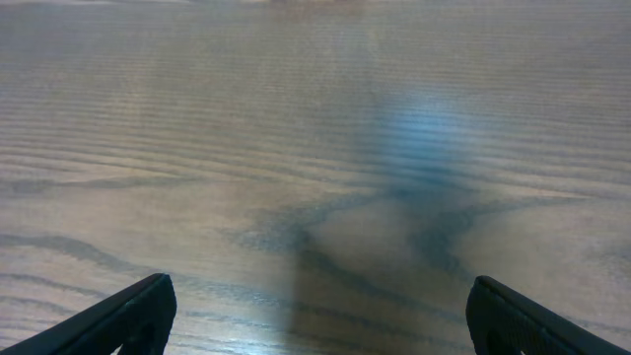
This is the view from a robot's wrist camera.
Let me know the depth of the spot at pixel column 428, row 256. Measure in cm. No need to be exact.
19
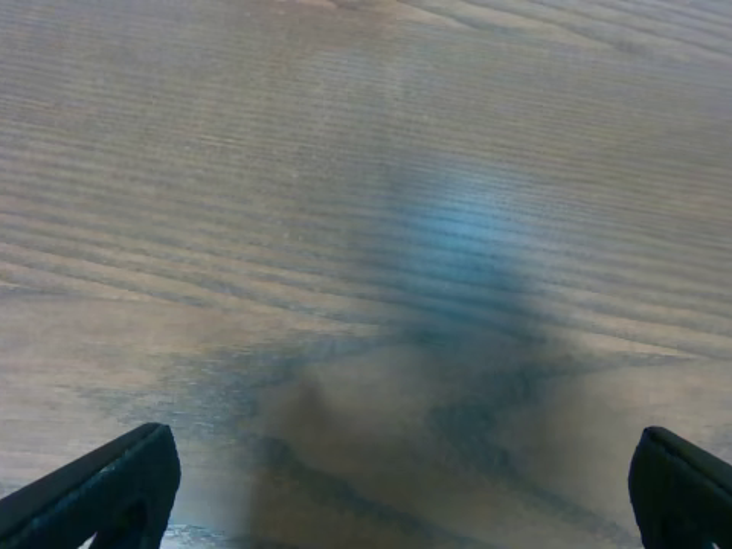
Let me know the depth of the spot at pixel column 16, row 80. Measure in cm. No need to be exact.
23
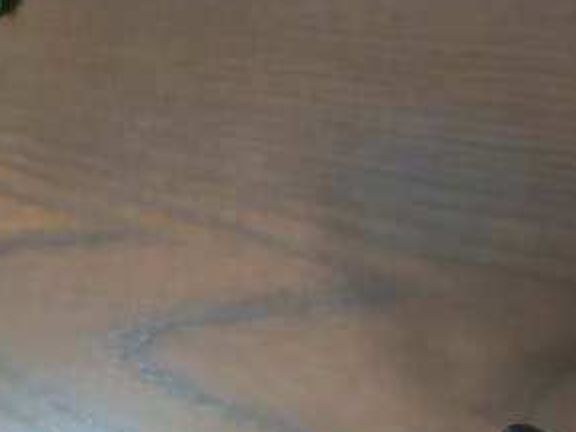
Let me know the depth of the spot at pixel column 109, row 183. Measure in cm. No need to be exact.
27
